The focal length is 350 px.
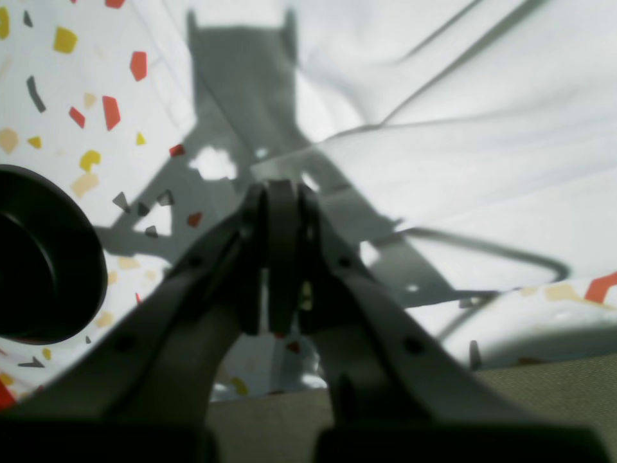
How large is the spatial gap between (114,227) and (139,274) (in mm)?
27

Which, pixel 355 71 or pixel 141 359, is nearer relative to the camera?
pixel 141 359

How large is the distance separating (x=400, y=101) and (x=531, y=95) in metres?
0.038

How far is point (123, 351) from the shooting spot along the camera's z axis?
58 mm

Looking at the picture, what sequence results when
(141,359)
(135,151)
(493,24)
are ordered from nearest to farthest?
1. (141,359)
2. (493,24)
3. (135,151)

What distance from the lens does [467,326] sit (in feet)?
0.467

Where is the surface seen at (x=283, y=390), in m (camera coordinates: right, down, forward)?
(-0.013, 0.081, 0.176)

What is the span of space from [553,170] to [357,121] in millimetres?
64

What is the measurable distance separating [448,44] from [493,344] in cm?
11.0

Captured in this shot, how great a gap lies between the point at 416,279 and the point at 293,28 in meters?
0.102

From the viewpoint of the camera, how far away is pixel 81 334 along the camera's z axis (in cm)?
20.0

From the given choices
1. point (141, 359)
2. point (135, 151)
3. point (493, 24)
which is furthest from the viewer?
point (135, 151)

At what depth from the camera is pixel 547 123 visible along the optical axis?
11.5 centimetres

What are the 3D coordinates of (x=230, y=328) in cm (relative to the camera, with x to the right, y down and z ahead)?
(-2.1, 2.6, 9.2)

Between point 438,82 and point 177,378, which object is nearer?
point 177,378

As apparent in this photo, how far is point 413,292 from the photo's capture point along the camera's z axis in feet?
0.468

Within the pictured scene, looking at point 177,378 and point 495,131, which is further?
point 495,131

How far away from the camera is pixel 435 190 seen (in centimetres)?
12.8

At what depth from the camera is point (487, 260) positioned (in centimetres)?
13.2

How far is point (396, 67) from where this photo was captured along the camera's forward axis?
0.118m

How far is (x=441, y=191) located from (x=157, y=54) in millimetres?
121

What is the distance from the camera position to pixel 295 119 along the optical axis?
0.131 meters

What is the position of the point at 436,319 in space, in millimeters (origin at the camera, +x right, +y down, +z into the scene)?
(50, 35, 144)
